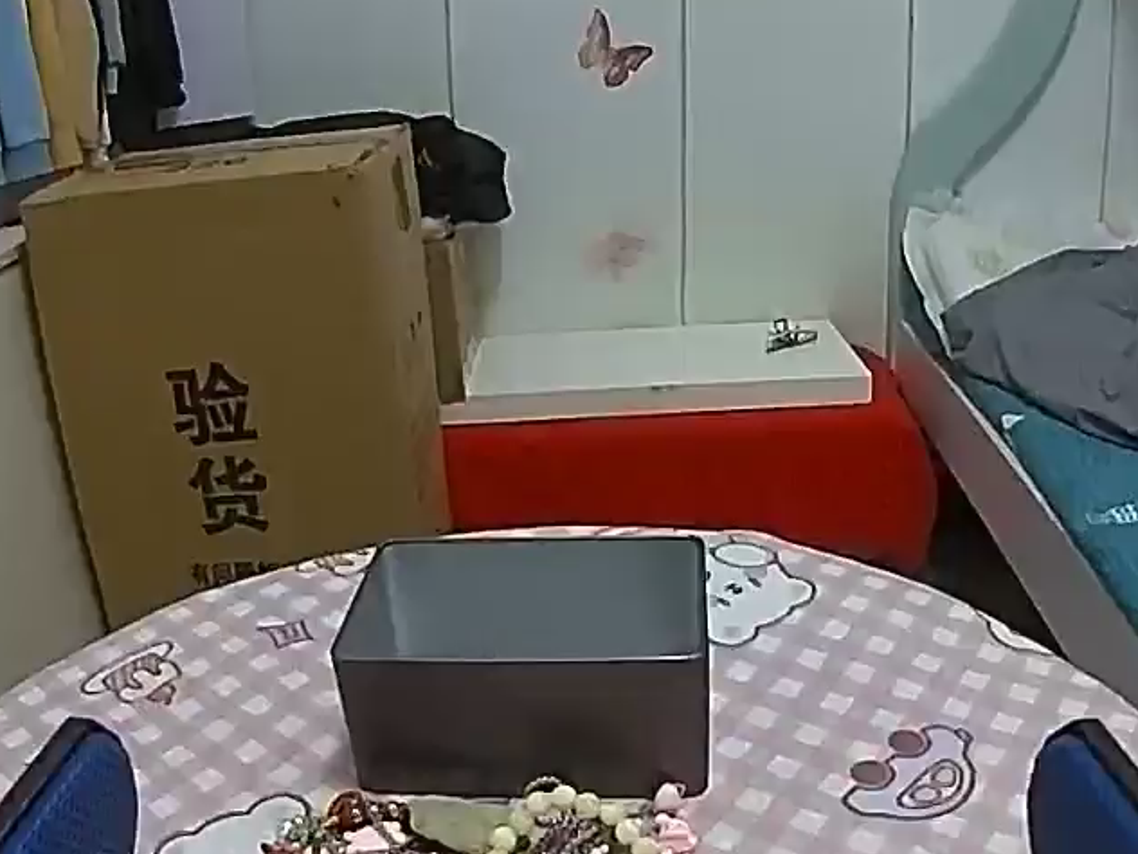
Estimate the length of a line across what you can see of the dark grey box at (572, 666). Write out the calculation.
Physical size: about 14.0 cm
Endpoints: (334, 666), (708, 666)
Size in the image = 708 - 334 = 374 px
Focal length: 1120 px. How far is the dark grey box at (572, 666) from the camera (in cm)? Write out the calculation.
Depth = focal length * physical size / size in the image = 1120 * 14.0 / 374 = 41.9 cm
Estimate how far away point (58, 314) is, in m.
1.234
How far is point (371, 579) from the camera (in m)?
0.472
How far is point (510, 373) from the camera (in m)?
1.792
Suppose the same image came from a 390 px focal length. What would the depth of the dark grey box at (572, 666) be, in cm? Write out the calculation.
Depth = focal length * physical size / size in the image = 390 * 14.0 / 374 = 14.6 cm
